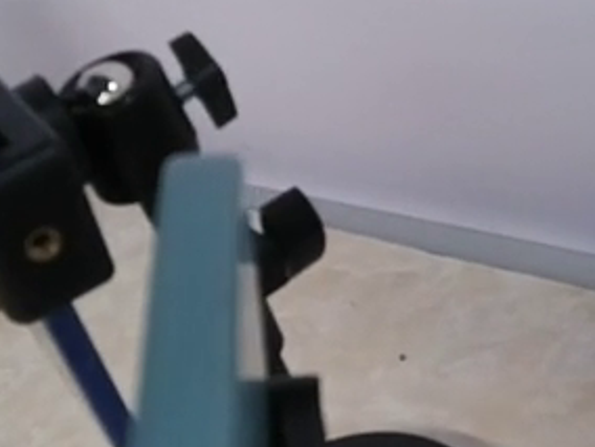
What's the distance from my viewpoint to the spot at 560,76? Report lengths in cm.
42.1cm
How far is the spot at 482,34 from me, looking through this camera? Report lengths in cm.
43.2cm
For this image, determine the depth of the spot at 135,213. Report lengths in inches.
23.5in
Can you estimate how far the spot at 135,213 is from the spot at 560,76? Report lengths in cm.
26.8cm
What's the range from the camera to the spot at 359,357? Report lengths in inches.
17.7in
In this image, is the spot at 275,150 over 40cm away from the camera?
yes
